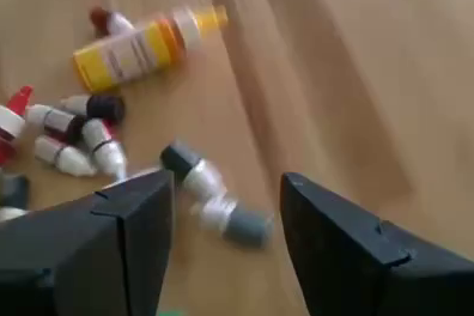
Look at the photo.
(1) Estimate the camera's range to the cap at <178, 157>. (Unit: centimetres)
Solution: Close to 25.1 centimetres.
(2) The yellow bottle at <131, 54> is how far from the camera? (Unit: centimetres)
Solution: Estimated at 28.1 centimetres.
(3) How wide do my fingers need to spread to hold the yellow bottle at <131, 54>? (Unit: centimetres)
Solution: 3.4 centimetres or so.
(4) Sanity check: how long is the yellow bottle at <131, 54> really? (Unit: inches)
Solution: About 4.9 inches, I think.
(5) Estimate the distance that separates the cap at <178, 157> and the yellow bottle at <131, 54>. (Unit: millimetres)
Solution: The distance is about 85 millimetres.
